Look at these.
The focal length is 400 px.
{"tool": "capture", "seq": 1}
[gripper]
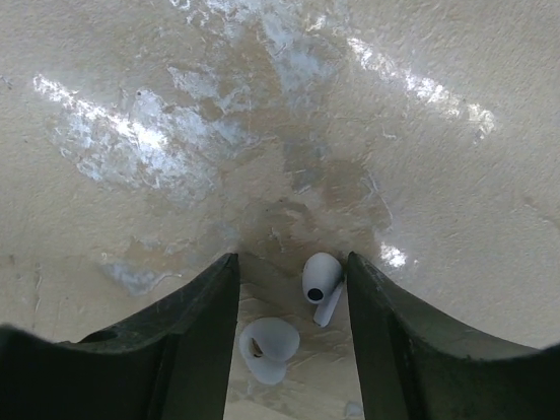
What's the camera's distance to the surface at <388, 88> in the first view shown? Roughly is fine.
It's roughly 13 centimeters from the lens.
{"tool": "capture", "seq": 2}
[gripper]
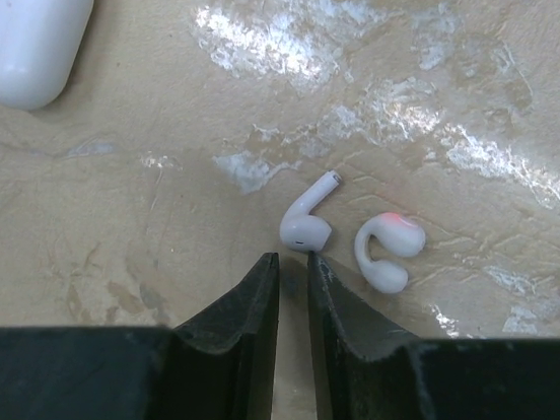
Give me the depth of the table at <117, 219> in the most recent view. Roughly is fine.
Somewhere near 17 centimeters.
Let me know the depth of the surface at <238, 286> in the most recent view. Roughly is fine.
I'd estimate 11 centimeters.
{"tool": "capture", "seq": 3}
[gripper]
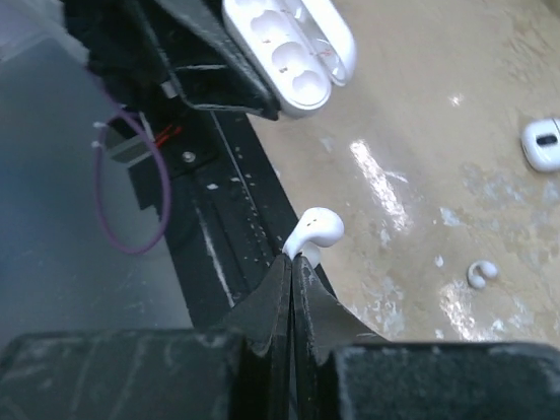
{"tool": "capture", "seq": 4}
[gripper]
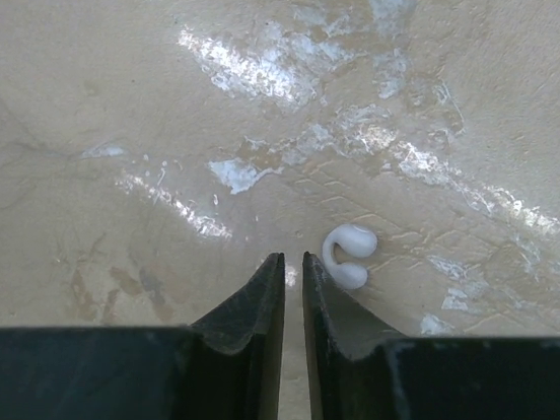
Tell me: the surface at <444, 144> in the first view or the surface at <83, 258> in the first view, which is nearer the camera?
The surface at <444, 144> in the first view is the nearer one.
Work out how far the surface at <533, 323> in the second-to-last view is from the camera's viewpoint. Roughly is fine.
Estimated at 35 centimeters.
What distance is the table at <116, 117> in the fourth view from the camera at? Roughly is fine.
Its depth is about 20 centimeters.
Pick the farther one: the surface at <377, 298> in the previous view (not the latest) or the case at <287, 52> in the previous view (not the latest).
Probably the surface at <377, 298> in the previous view (not the latest).
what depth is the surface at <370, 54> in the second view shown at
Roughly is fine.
14 centimeters or so.
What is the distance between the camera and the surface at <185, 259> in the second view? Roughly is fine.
17 centimeters, roughly.
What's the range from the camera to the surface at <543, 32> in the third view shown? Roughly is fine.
45 centimeters, roughly.
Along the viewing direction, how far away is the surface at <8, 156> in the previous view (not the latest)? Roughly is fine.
Approximately 58 centimeters.
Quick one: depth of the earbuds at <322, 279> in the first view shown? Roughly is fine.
About 15 centimeters from the camera.
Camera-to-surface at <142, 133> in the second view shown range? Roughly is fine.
That's 16 centimeters.
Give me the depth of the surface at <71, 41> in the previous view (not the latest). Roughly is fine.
39 centimeters, roughly.
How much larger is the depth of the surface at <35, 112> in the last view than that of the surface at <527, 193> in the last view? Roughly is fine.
My estimate is 4 centimeters.
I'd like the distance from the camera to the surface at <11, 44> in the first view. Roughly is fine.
The depth is 13 centimeters.
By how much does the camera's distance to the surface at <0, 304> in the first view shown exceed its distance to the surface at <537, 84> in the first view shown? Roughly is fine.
4 centimeters more distance.
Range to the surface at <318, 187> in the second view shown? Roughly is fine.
15 centimeters or so.
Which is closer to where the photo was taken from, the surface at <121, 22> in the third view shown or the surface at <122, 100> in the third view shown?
Should be the surface at <121, 22> in the third view shown.
